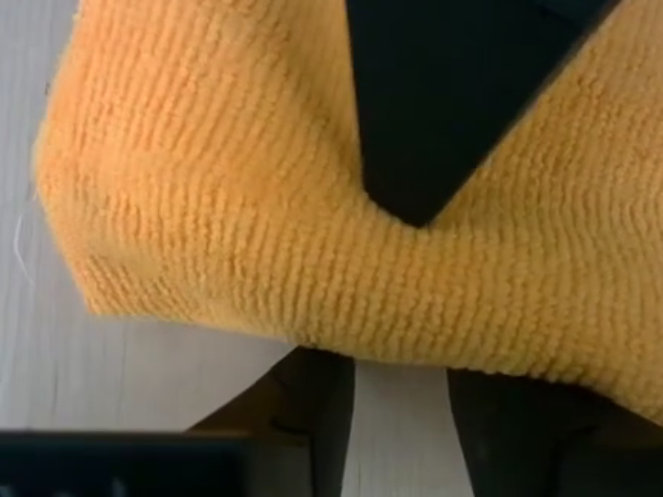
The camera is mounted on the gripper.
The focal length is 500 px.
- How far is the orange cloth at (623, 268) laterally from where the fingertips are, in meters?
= right 0.032
